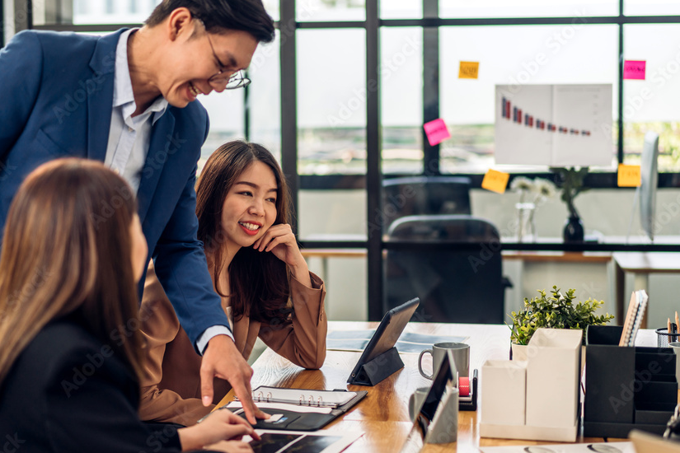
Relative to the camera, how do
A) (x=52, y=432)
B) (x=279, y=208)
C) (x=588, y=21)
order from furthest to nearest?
1. (x=588, y=21)
2. (x=279, y=208)
3. (x=52, y=432)

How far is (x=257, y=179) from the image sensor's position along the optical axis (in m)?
2.10

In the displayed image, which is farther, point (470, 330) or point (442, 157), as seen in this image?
point (442, 157)

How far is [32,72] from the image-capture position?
135 centimetres

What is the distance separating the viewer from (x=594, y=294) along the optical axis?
3.90 metres

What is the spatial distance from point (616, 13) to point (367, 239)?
1681 mm

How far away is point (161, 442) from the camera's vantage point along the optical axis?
1.14 meters

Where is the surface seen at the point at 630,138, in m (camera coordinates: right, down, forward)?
(1.46, -0.44, 3.77)

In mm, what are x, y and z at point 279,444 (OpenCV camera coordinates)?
(-111, 398, 1359)

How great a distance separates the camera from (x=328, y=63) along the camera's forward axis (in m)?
3.86

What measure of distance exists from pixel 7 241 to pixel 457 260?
2900 millimetres

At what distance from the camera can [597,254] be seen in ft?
12.6

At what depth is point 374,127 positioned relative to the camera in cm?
386

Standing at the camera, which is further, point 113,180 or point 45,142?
point 45,142

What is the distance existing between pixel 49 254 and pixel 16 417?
0.24 metres

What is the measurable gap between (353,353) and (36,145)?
109 cm

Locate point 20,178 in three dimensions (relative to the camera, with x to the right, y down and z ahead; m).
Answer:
(-0.59, -0.09, 1.35)

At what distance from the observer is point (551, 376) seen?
1381mm

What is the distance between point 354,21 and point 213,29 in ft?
8.45

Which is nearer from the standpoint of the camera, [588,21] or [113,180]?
[113,180]

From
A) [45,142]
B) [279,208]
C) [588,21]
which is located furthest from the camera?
[588,21]

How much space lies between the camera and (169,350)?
197 centimetres

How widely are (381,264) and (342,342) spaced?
1.69 metres
